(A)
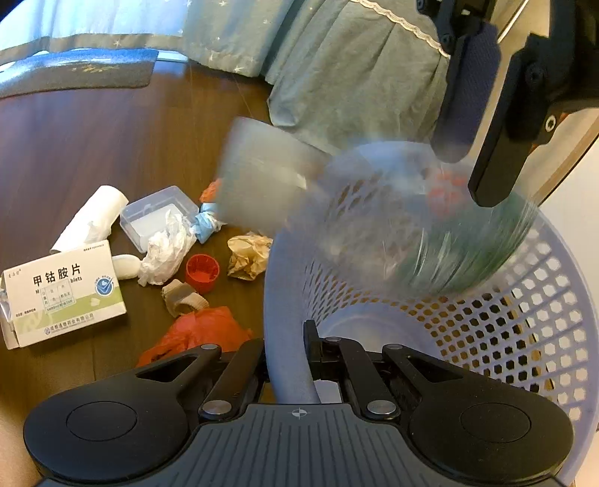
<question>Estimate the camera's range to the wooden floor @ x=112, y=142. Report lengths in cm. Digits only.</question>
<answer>34.5</answer>
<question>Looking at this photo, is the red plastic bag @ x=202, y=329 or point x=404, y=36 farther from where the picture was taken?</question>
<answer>point x=404, y=36</answer>
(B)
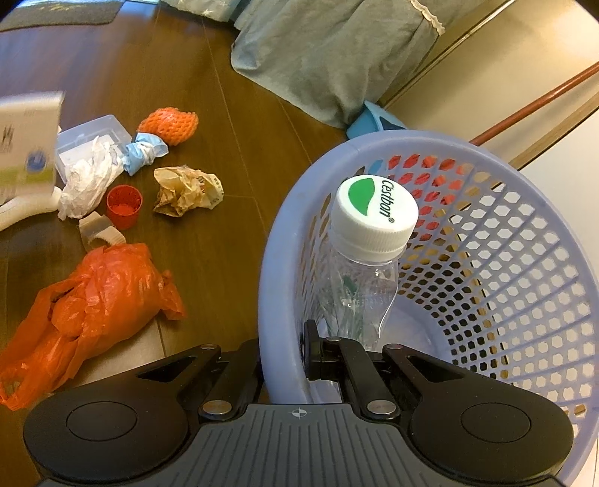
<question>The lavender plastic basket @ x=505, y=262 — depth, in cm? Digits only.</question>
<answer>17.3</answer>
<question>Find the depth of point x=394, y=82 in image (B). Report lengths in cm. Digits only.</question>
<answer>57.7</answer>
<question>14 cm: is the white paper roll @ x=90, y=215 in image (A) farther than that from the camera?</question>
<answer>Yes</answer>
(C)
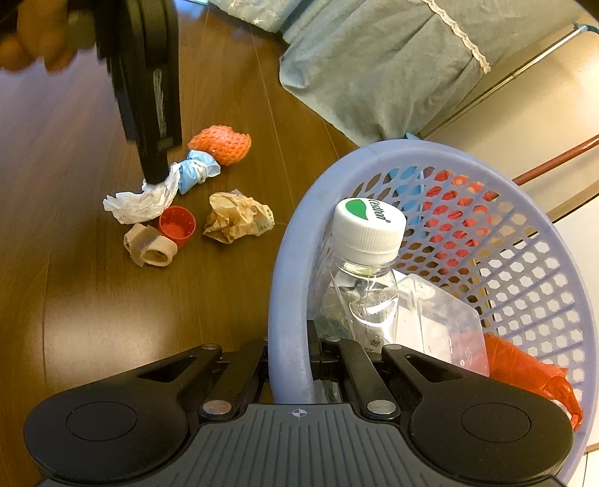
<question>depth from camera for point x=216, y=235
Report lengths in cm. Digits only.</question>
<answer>25.2</answer>
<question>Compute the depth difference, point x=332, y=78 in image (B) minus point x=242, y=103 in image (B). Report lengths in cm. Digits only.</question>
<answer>10.2</answer>
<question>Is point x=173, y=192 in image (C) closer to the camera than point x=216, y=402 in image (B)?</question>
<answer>No</answer>
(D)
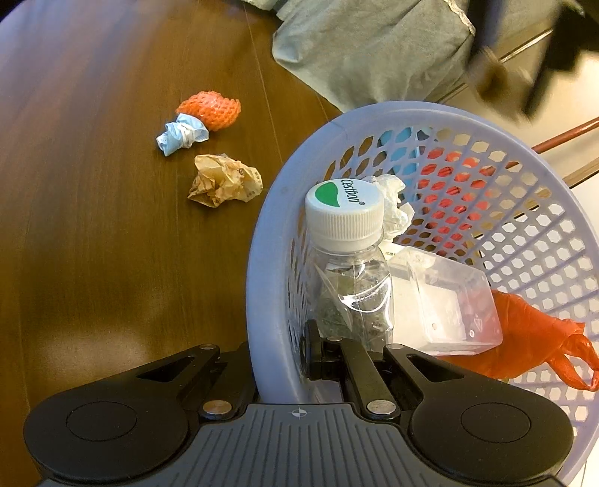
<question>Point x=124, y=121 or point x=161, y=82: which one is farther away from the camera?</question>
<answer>point x=161, y=82</answer>
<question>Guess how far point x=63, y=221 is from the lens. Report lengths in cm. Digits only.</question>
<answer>16.4</answer>
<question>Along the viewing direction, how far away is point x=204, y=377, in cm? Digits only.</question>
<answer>6.7</answer>
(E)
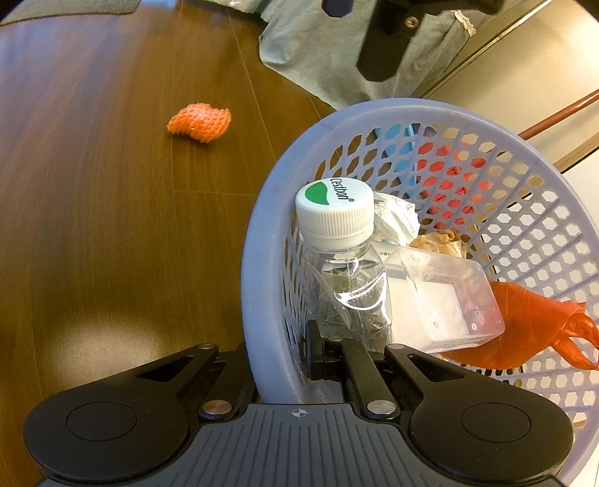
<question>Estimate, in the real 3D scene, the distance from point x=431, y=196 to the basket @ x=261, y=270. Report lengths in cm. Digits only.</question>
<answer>17.9</answer>
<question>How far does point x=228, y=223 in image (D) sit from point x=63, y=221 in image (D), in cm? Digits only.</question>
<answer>16.1</answer>
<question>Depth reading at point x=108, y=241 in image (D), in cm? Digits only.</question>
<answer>19.1</answer>
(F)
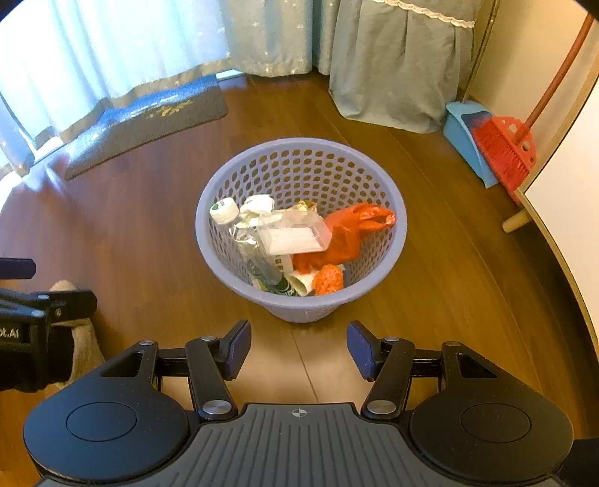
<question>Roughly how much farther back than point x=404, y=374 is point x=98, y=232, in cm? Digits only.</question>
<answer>44.3</answer>
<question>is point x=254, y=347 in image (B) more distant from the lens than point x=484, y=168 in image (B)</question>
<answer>No</answer>
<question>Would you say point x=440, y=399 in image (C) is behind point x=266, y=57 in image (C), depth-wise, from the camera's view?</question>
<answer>No</answer>
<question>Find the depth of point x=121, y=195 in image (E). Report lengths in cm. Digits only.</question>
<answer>23.2</answer>
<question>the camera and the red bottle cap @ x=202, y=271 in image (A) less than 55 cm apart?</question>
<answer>Yes</answer>
